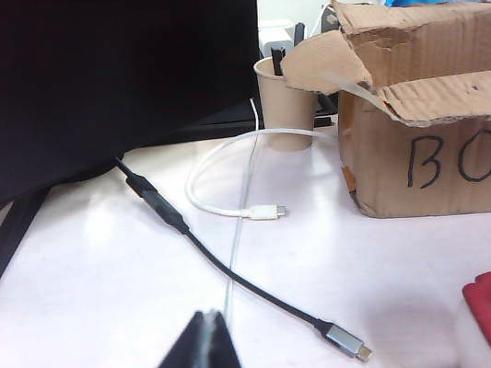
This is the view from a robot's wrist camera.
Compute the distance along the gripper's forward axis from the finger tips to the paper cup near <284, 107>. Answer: 36 centimeters
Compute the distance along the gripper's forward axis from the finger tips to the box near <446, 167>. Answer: 23 centimeters
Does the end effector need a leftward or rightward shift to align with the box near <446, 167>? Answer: right
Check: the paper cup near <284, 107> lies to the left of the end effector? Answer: nope
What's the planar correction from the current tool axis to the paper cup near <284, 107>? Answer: 4 centimeters to the right, then 9 centimeters down
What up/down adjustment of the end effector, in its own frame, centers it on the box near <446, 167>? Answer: 9 centimeters down
